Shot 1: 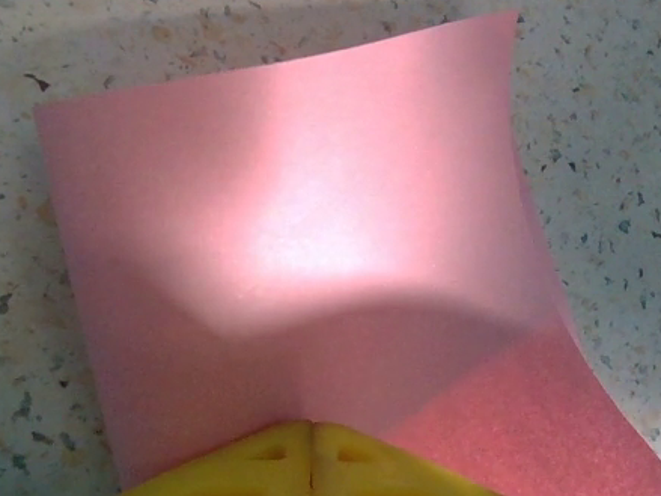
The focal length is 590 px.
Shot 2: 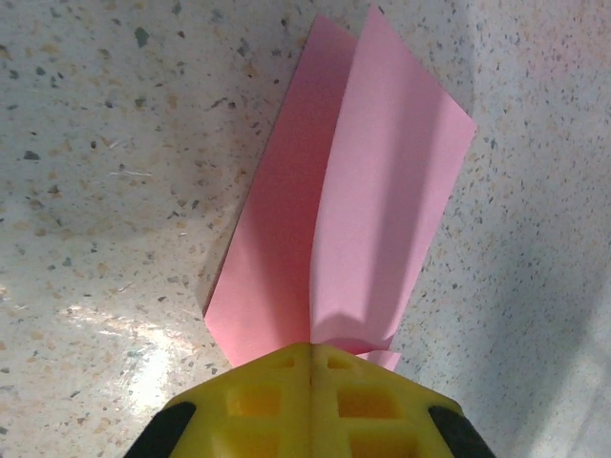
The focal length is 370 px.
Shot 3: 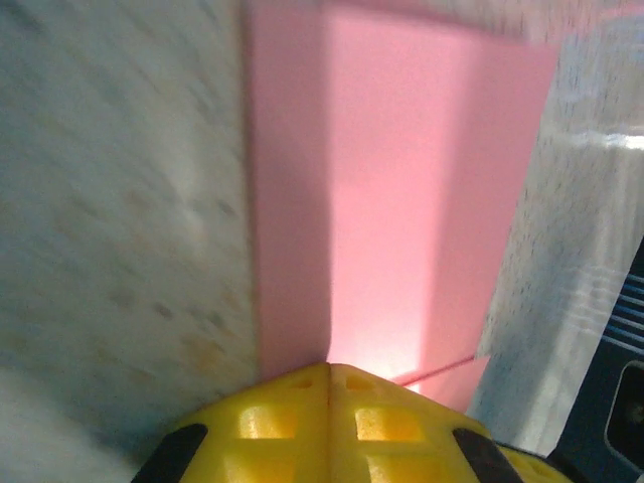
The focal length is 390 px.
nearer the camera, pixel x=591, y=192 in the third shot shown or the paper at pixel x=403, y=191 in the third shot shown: paper at pixel x=403, y=191 in the third shot shown
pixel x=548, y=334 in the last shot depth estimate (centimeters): 28.1
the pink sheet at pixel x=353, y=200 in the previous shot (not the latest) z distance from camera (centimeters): 13.4
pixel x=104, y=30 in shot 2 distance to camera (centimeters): 8.9
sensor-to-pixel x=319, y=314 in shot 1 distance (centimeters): 10.0
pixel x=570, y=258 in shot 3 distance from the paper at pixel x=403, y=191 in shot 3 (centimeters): 22.1
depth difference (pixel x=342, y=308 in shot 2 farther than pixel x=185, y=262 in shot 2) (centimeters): 3.1
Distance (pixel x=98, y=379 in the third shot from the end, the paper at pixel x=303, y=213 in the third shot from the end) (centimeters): 4.2
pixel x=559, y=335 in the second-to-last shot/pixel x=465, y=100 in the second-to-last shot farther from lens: pixel x=559, y=335 in the second-to-last shot
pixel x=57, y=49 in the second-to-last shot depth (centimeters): 8.6
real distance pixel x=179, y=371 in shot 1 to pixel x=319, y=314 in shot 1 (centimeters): 2.5
